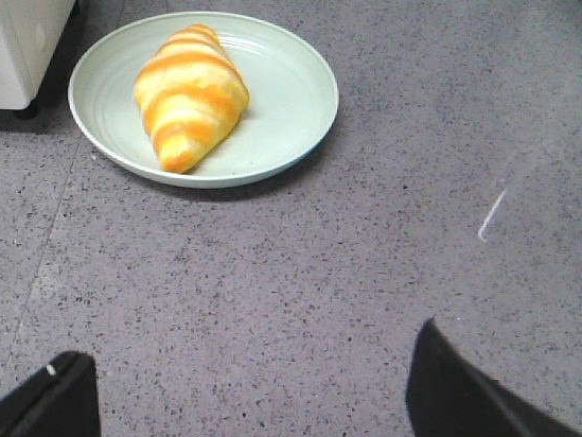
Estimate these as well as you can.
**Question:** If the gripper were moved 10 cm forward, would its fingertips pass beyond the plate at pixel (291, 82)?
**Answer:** no

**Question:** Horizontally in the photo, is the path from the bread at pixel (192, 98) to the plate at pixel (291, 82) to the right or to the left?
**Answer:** right

